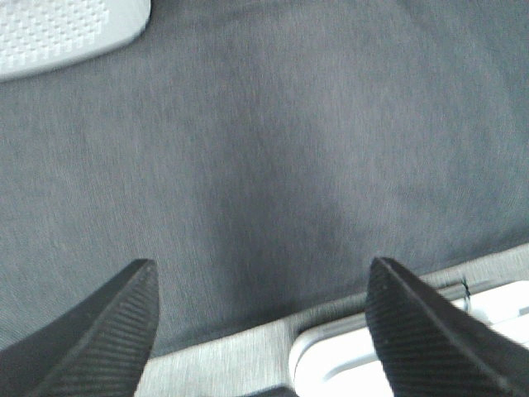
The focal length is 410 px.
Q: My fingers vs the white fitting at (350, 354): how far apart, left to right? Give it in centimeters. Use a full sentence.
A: For the fingers to line up with the white fitting at (350, 354), the hand should shift 7.2 cm to the right.
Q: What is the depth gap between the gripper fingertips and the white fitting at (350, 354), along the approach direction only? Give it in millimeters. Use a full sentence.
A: Ignoring sideways offset, the white fitting at (350, 354) is ahead of the fingertips along the gripper's pointing direction by 152 mm.
